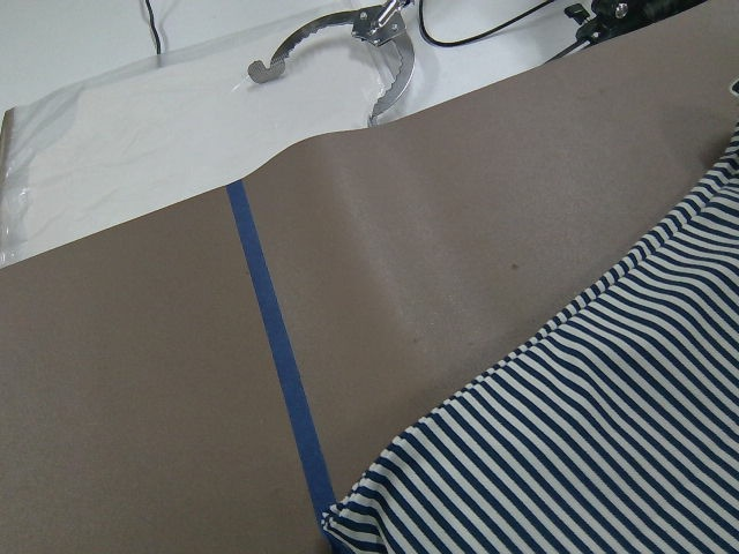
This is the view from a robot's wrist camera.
Compared with the point at (398, 261), the point at (106, 148) is farther from the lens by 8.5 inches.
Measured from the camera, the point at (579, 255) is 10.3 inches away.
From the look of it, the point at (273, 17) is 21.5 inches from the camera.
Relative to the camera, the point at (557, 35) sits at a depth of 18.9 inches.
The depth of the point at (513, 166) is 11.5 inches.
The distance from the camera to the point at (86, 379) is 10.7 inches.
In the real scene, the point at (273, 17) and the point at (513, 166) are separated by 14.6 inches, point to point.
